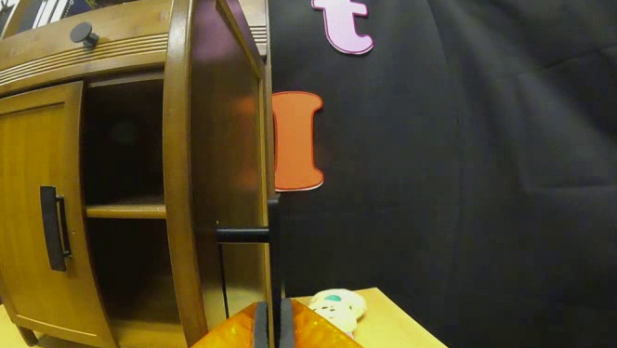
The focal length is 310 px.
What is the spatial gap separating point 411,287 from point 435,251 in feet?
0.52

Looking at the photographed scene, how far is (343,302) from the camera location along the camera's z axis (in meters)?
0.47

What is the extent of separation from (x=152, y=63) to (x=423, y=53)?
3.334 ft

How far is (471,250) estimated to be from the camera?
2.860 ft

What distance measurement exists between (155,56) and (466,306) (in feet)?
3.65

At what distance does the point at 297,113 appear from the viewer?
86.1 cm

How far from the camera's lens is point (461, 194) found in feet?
3.12

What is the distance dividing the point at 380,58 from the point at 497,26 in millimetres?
475

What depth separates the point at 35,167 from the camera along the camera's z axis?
26.3 centimetres

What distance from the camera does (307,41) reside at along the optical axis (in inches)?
36.21

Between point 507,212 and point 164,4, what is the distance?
1.00m

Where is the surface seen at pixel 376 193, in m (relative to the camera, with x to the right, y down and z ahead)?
(0.214, 0.066, 0.911)

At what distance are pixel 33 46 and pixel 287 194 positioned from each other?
747 millimetres

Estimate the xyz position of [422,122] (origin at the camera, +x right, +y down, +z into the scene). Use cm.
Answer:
(39.4, -19.7, 95.9)

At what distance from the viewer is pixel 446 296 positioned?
3.029 feet

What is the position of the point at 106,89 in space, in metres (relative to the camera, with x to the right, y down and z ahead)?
(-0.243, -0.119, 0.290)

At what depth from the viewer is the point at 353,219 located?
0.89 meters

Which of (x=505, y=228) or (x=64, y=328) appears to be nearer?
(x=64, y=328)

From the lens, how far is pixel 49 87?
0.26 meters

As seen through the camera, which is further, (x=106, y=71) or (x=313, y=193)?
(x=313, y=193)
